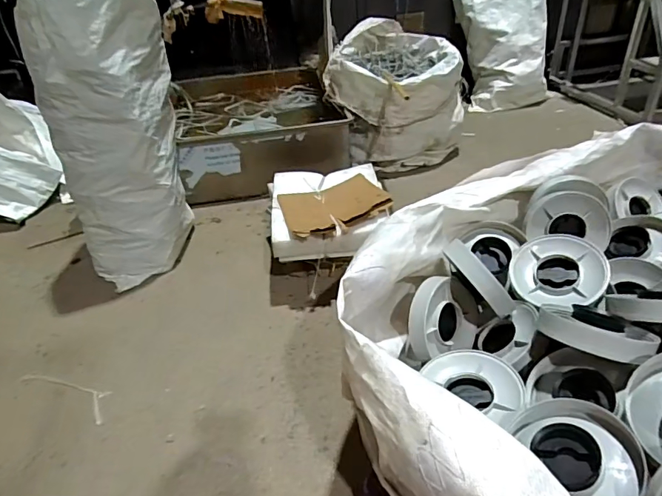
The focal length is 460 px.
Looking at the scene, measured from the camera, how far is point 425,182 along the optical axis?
2.039m

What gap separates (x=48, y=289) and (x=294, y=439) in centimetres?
97.5

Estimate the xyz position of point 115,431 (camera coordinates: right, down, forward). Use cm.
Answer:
(-48.4, 41.2, 102.7)

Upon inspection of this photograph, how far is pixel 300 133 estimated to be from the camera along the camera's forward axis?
1798 millimetres

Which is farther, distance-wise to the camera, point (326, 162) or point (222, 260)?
point (326, 162)

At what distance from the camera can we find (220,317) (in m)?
1.312

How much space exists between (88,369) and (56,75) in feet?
2.405

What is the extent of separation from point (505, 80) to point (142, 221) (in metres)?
2.188

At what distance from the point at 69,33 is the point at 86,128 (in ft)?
0.767

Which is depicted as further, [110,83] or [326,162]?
[326,162]

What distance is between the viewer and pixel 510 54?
258.9 centimetres

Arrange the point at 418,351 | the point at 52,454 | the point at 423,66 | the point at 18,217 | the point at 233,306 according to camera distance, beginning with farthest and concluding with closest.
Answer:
1. the point at 423,66
2. the point at 18,217
3. the point at 233,306
4. the point at 52,454
5. the point at 418,351

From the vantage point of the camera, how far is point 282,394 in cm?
106.4

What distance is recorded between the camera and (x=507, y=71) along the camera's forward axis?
102.75 inches

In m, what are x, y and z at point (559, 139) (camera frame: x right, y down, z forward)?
(1.088, -0.516, 2.174)

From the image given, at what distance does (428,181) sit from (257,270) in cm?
95.6

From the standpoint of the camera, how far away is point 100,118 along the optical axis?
1177mm

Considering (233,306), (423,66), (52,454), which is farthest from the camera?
(423,66)

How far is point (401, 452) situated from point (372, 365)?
100 mm

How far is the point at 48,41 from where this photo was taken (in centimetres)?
104.7

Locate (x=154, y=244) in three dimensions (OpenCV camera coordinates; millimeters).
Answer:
(-555, -10, 1435)

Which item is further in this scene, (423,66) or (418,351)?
(423,66)

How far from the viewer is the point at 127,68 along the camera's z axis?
116.2cm
